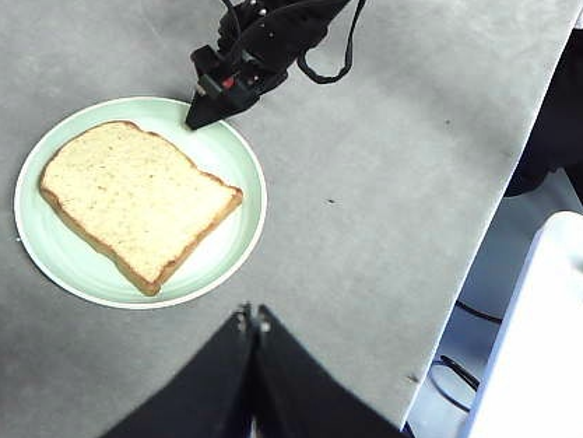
measured distance the white box seen at (578, 337) to the plate seen at (35, 244): 43.2 cm
sensor-to-bread seen at (137, 198) distance: 51.6 cm
depth reading for the point at (378, 398): 48.0 cm
lens-to-white box seen at (578, 337) distance: 52.1 cm
distance camera to the plate seen at (35, 244): 48.7 cm
the point at (74, 235) camera depth: 49.8 cm
the point at (443, 107) → the point at (396, 339) length: 24.8 cm
